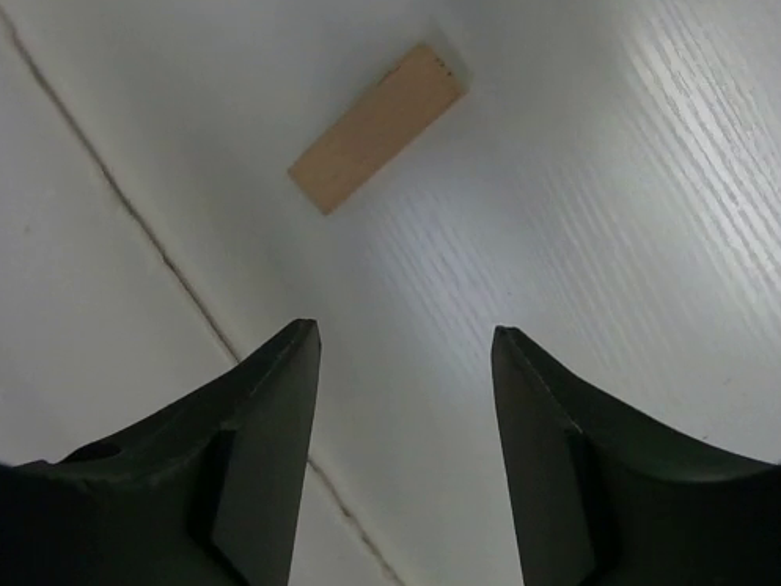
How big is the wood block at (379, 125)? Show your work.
True size ≈ 7.4 cm
Edge pixels: (306, 192), (445, 65)
Size in pixels = √((445 − 306)² + (192 − 65)²) = 188 px
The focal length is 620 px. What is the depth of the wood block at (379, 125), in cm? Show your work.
Depth = focal length × true size / size in pixels = 620 × 7.4 / 188 = 24.4 cm
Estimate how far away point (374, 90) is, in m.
0.229
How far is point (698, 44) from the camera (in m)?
0.206
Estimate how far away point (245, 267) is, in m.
0.283
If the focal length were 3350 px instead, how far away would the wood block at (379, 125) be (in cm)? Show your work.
Depth = focal length × true size / size in pixels = 3350 × 7.4 / 188 = 131.9 cm
